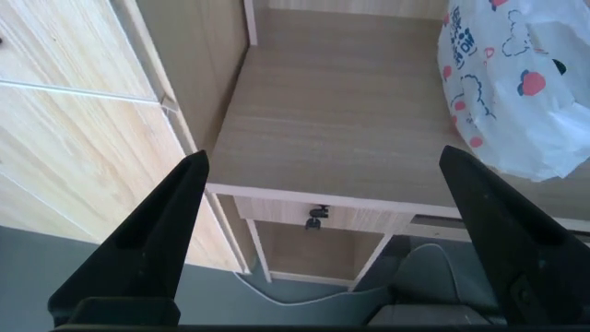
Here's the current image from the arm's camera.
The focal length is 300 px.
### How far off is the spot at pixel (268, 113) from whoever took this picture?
Around 50.5 cm.

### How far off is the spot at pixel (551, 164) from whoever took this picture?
Around 35.8 cm.

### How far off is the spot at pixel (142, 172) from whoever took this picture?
Around 52.1 cm.

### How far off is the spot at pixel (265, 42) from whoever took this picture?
Around 61.7 cm.

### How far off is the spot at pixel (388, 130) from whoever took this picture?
Around 49.0 cm.

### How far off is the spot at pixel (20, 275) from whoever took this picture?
Around 111.0 cm.

